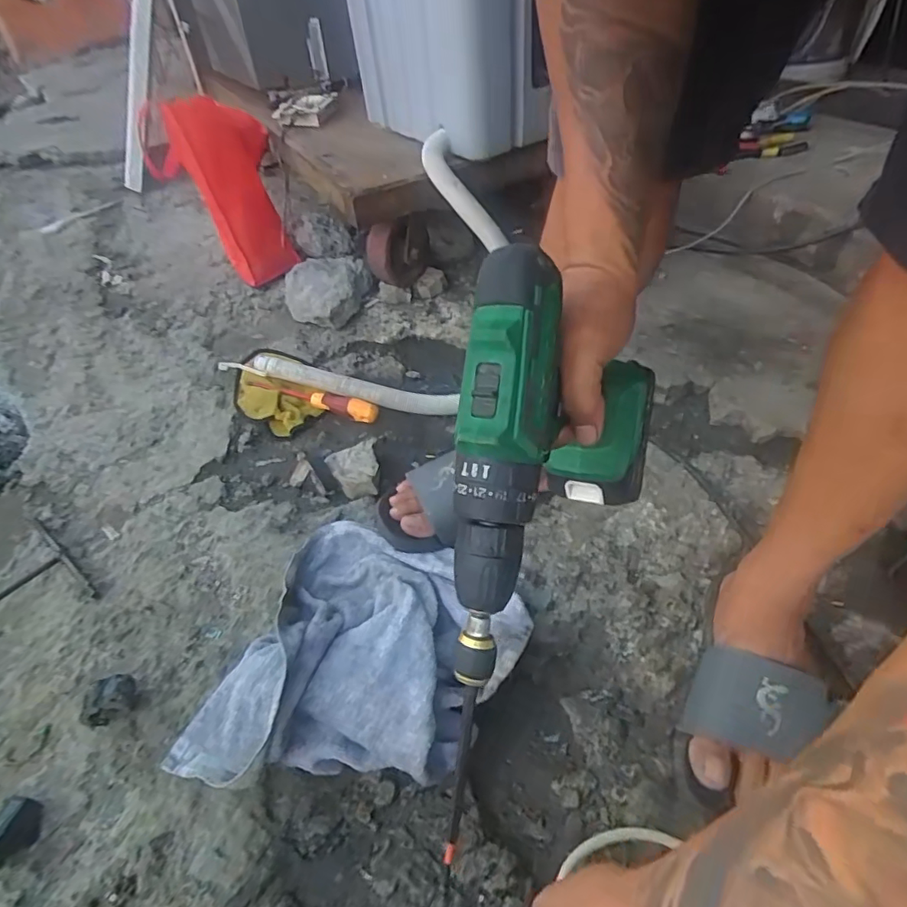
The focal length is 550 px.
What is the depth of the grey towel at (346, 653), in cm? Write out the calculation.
Edge pixels: (375, 531), (212, 788)
Actual span across the line of sight ≈ 29.2 cm
Span in the image = √((375 − 212)² + (788 − 531)²) = 304 px
Depth = focal length × actual span / span in the image = 550 × 29.2 / 304 = 52.8 cm
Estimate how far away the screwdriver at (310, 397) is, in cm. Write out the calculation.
Edge pixels: (249, 378), (376, 419)
Actual span across the line of sight ≈ 21.4 cm
Span in the image = √((376 − 249)² + (419 − 378)²) = 133 px
Depth = focal length × actual span / span in the image = 550 × 21.4 / 133 = 88.5 cm
